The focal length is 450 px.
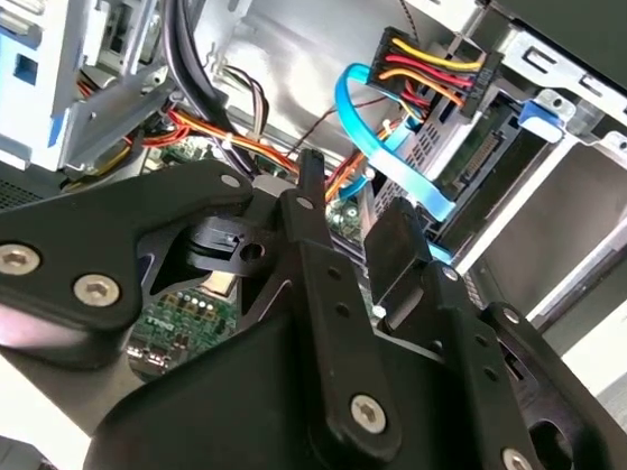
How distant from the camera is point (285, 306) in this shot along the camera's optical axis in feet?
0.30

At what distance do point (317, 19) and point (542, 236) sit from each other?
0.20 metres

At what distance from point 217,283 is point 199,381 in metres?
0.34

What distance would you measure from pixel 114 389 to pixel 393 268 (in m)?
0.09

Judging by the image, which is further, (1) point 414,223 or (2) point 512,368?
(1) point 414,223

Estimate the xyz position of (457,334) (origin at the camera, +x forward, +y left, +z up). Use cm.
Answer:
(9.3, -3.0, -2.1)

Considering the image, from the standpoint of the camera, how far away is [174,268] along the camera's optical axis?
102 millimetres

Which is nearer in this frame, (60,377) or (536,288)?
(60,377)

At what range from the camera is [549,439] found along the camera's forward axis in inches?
3.79

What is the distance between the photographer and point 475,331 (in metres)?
0.10

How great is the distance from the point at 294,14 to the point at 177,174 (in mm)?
242

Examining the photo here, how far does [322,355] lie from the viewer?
0.07m

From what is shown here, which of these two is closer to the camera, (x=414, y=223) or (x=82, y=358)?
(x=82, y=358)

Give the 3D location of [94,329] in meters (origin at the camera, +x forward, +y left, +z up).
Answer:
(0.062, 0.030, -0.013)

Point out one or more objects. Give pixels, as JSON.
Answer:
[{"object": "blue flat cable", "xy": [394, 174]}]

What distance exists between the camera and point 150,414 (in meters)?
0.06

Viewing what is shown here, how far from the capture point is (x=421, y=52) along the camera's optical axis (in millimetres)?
165

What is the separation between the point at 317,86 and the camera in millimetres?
326
